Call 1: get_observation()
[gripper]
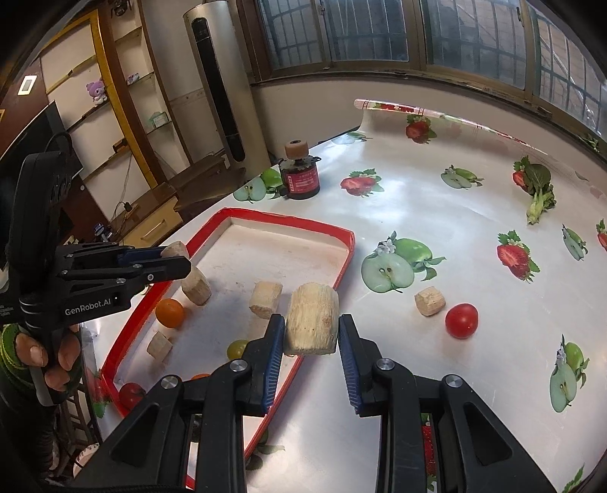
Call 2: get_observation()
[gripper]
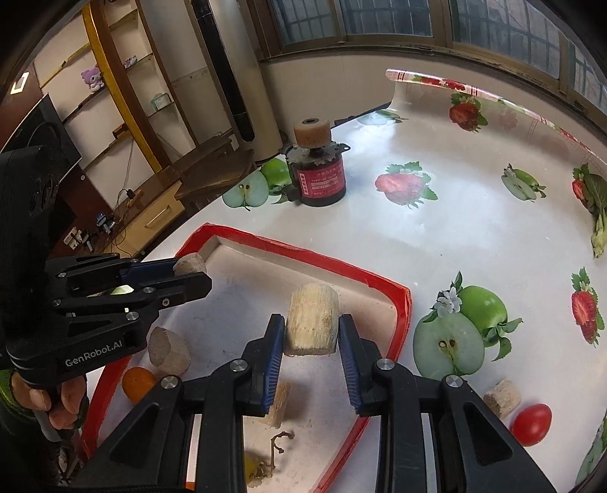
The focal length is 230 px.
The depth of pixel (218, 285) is 21 cm.
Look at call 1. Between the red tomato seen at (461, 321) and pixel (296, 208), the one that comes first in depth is the red tomato seen at (461, 321).
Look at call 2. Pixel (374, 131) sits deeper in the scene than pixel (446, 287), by 16 cm.
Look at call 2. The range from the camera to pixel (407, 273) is 18 cm.
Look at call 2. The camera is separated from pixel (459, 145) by 28 cm.
